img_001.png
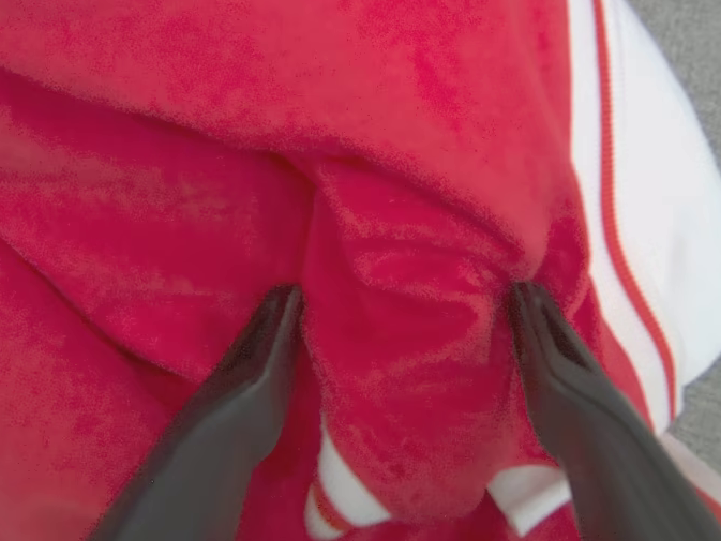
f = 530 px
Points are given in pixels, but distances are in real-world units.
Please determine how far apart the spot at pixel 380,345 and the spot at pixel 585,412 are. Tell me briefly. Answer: About 0.035 m, straight-line.
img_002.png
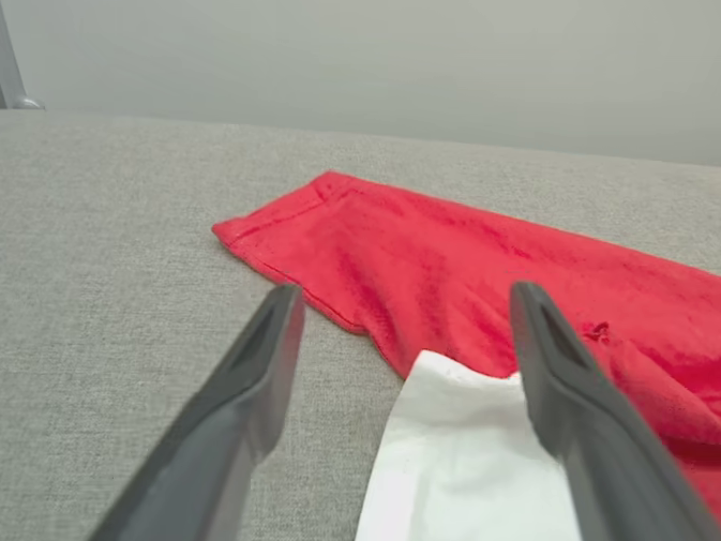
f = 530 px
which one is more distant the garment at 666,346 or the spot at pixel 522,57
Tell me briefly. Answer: The spot at pixel 522,57.
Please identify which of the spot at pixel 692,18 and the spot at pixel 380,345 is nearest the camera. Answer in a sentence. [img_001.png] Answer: That's the spot at pixel 380,345.
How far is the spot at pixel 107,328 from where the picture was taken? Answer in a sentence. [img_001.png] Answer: It's about 0.104 m away.
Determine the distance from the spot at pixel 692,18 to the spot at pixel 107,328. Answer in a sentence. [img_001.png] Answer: The distance is about 0.154 m.
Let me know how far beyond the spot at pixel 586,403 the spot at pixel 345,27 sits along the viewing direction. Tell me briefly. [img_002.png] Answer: 0.529 m farther.
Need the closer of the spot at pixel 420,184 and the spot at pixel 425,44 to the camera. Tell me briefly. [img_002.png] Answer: Should be the spot at pixel 420,184.
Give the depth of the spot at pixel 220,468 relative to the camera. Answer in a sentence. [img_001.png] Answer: The camera is 0.071 m from the spot at pixel 220,468.
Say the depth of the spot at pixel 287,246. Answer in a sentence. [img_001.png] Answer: It's roughly 0.105 m from the lens.
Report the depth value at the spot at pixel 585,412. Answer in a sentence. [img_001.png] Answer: I'd say 0.074 m.
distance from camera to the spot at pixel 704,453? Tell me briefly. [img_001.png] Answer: Looks like 0.117 m.
